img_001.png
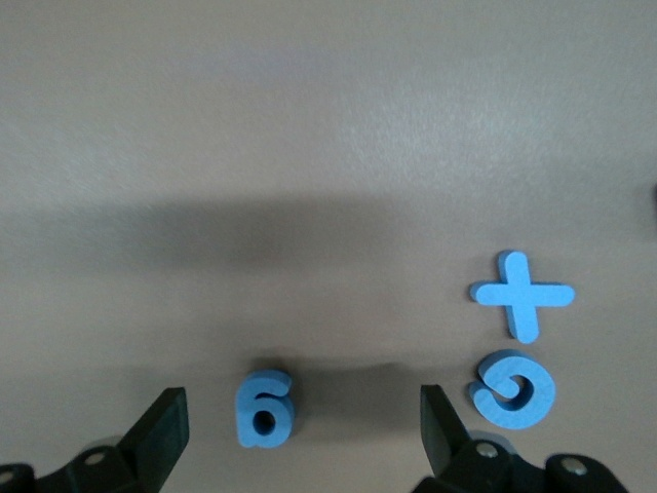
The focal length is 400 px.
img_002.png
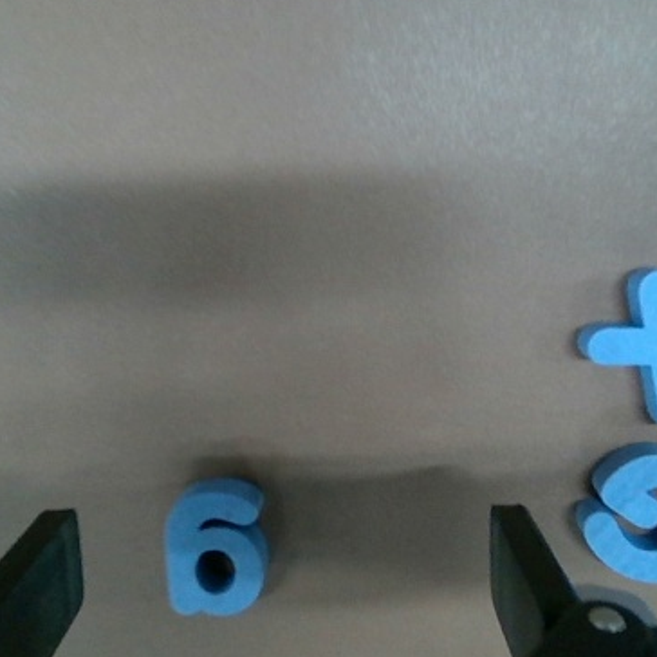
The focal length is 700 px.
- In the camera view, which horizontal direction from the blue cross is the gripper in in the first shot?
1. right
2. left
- 2
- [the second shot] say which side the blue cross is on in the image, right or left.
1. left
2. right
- 2
